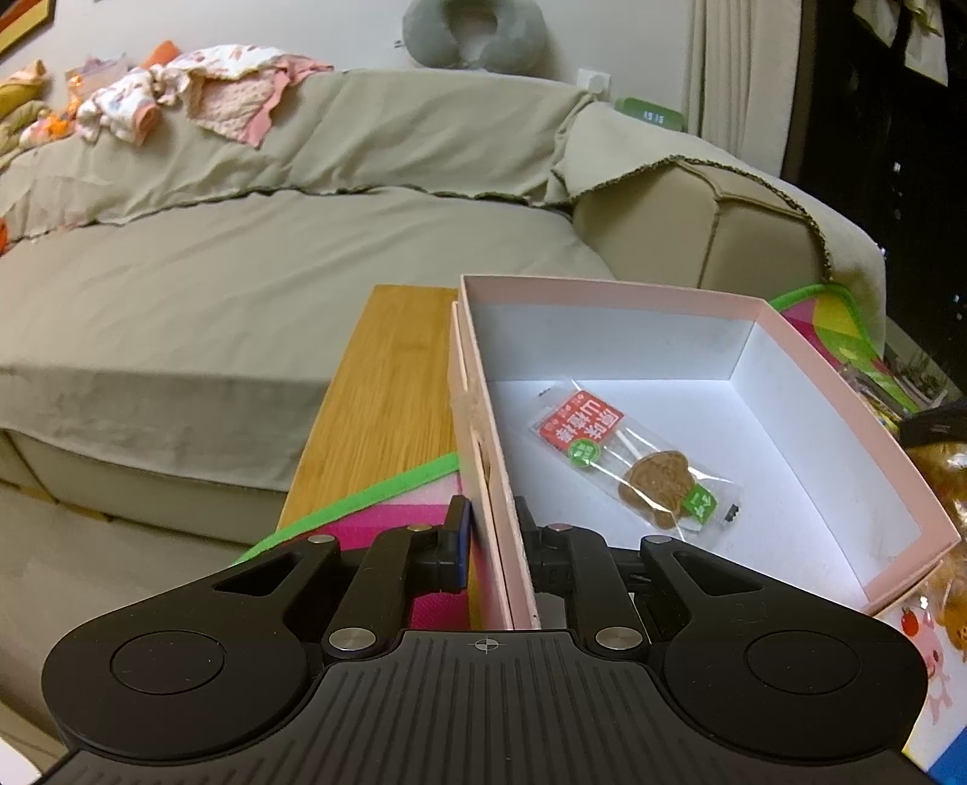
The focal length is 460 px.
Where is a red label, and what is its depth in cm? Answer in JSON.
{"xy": [582, 415], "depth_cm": 23.8}
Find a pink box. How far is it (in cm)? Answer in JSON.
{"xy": [840, 519], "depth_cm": 18.6}
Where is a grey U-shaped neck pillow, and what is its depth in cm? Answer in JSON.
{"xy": [515, 47], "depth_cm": 85.5}
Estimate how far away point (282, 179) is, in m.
0.85
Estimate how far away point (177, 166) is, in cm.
80.6
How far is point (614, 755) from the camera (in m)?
0.04
